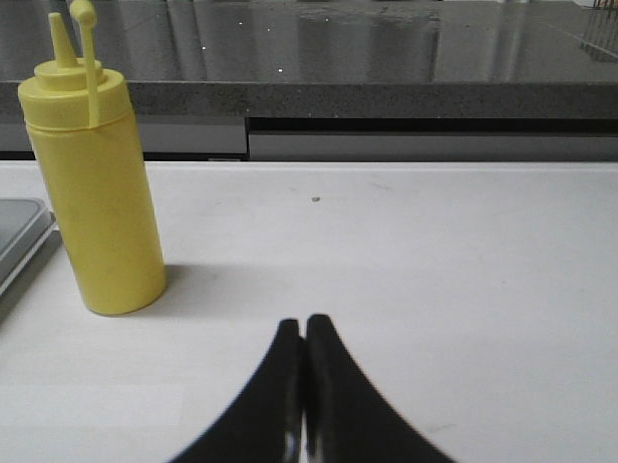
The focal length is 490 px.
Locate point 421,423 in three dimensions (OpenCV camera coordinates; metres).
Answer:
(0.064, 0.109, 0.285)

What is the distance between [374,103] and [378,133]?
53 millimetres

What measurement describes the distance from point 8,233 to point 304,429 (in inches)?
14.48

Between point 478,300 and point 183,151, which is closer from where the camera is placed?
point 478,300

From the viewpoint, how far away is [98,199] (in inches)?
12.47

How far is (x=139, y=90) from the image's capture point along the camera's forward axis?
54.1 cm

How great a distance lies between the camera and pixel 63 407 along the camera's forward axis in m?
0.295

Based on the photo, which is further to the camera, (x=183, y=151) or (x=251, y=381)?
(x=183, y=151)

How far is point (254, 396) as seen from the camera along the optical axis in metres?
0.080

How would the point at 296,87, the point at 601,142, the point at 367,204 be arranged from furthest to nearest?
1. the point at 601,142
2. the point at 296,87
3. the point at 367,204

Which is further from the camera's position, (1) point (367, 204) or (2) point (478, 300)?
(1) point (367, 204)

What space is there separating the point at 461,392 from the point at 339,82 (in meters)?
0.348

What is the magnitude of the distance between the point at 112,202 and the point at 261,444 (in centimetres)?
28.8

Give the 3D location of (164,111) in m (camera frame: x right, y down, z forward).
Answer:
(-0.163, -0.135, 0.552)

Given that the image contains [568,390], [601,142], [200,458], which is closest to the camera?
[200,458]

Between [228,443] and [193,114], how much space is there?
524mm

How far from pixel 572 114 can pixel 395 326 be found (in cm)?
34.6

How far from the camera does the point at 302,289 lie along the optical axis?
386mm

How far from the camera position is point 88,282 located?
0.350m

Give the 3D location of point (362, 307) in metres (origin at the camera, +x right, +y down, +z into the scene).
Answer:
(0.040, 0.056, 0.368)

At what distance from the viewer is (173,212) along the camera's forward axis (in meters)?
0.487

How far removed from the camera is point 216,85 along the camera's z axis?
0.533 meters

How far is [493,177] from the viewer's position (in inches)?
21.37
